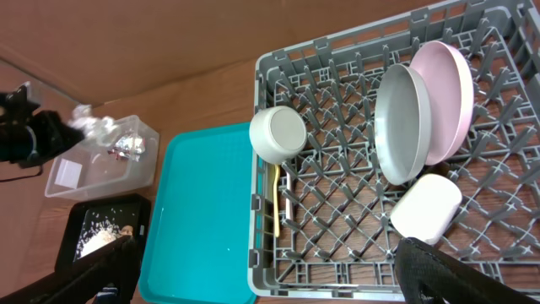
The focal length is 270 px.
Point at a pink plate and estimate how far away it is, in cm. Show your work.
Location: (440, 63)
Endpoints: (436, 41), (454, 153)
Apparent size = √((454 - 436)² + (153 - 41)²) = 113 px
Physical size ≈ 16.1 cm
Depth = focal length · physical size / apparent size = 270 · 16.1 / 113 = 38.5 cm
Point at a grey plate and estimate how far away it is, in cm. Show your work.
Location: (402, 105)
Endpoints: (403, 65), (403, 181)
Apparent size = 181 - 65 = 116 px
Physical size ≈ 17.2 cm
Depth = focal length · physical size / apparent size = 270 · 17.2 / 116 = 40.0 cm
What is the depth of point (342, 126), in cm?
57.5
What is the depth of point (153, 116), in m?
0.86
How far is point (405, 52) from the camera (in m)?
0.58
